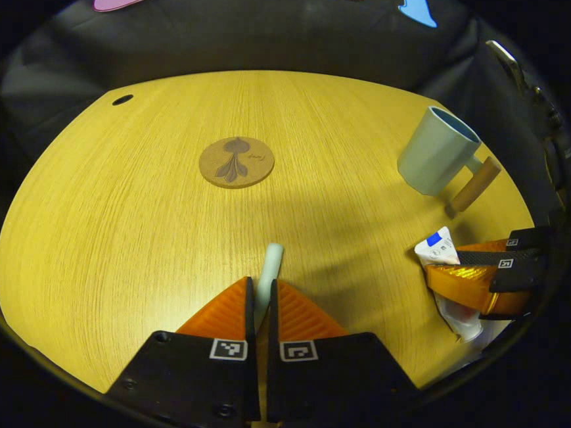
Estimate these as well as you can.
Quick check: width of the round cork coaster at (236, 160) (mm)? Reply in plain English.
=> The round cork coaster at (236, 160) is roughly 79 millimeters across.
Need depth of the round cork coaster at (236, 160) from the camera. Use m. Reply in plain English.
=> In camera coordinates, the round cork coaster at (236, 160) has a depth of 0.21 meters.
